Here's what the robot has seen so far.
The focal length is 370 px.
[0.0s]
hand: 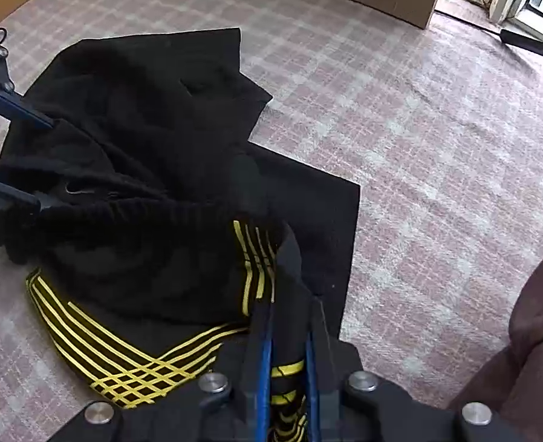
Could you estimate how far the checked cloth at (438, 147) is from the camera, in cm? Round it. 27 cm.
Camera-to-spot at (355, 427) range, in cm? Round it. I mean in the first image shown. 7 cm.
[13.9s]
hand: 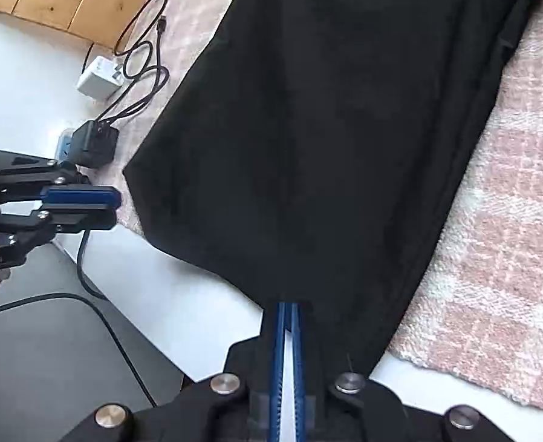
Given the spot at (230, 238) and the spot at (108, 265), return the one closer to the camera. The spot at (230, 238).
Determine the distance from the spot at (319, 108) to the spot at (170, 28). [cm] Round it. 28 cm.
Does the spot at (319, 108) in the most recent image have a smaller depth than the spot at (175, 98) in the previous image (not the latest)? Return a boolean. True
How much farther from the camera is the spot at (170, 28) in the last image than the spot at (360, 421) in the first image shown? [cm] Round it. 30 cm.
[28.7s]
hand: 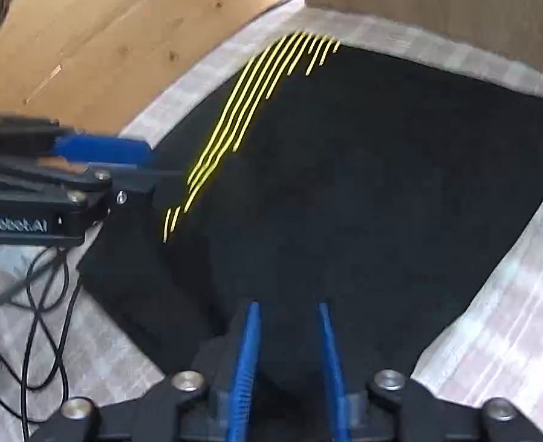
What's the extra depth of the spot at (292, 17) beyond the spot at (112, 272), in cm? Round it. 10 cm.
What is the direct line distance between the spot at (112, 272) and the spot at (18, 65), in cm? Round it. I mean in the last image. 20 cm.
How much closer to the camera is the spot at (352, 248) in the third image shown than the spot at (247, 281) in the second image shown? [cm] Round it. 6 cm.
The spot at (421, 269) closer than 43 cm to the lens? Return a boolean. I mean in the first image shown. True
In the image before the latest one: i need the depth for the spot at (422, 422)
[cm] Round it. 6 cm.
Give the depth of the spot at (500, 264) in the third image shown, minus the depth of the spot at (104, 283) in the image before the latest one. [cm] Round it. -21 cm.
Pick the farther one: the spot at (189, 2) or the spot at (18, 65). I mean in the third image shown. The spot at (189, 2).
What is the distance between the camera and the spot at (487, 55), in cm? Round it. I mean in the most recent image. 22 cm.
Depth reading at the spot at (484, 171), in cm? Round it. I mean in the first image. 26 cm.
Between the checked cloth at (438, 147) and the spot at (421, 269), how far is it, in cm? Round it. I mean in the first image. 11 cm.
